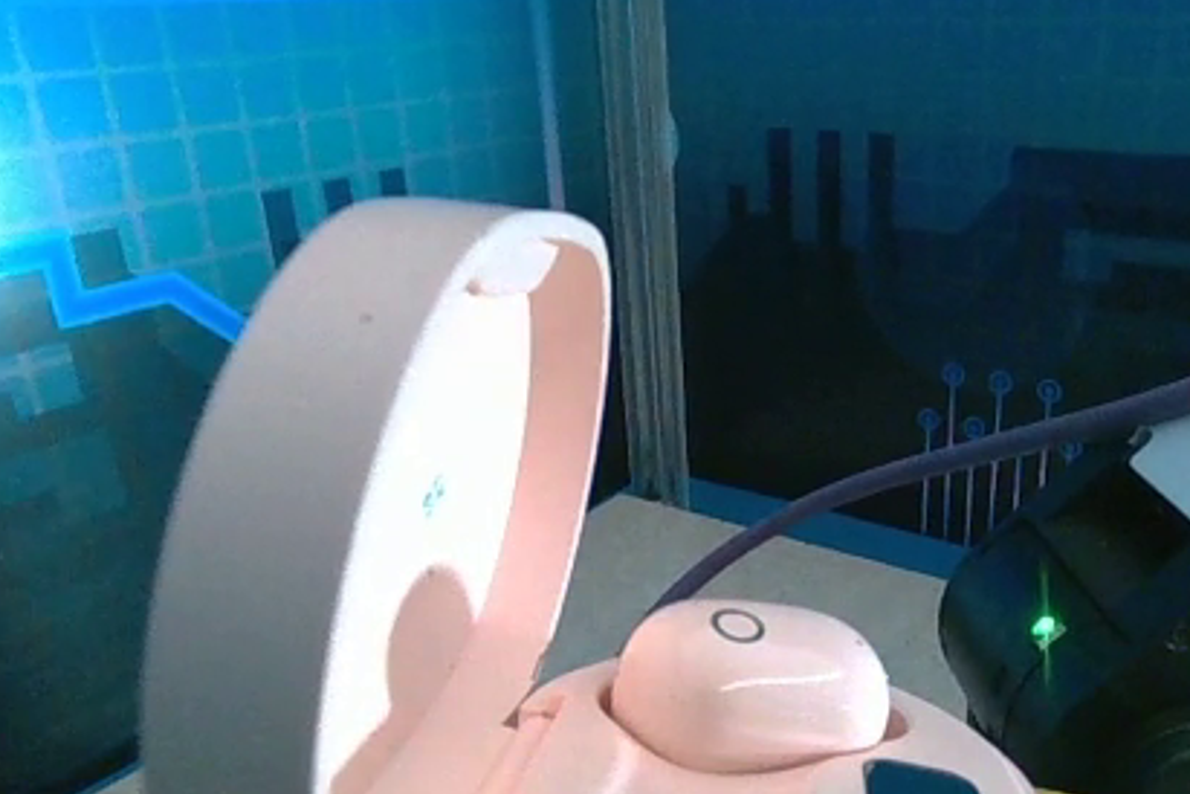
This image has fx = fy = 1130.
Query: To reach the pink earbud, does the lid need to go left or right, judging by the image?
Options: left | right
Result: right
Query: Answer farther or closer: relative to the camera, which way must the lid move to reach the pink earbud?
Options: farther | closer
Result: farther
